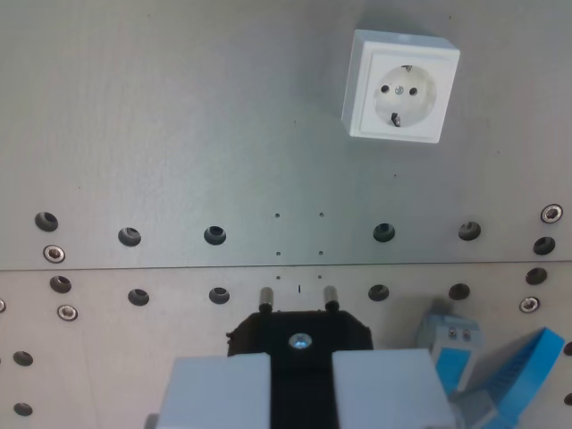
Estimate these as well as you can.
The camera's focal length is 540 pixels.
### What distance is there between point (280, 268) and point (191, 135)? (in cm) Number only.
13.7

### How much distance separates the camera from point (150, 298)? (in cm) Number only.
48.0

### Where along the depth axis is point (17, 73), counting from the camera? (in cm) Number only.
38.8

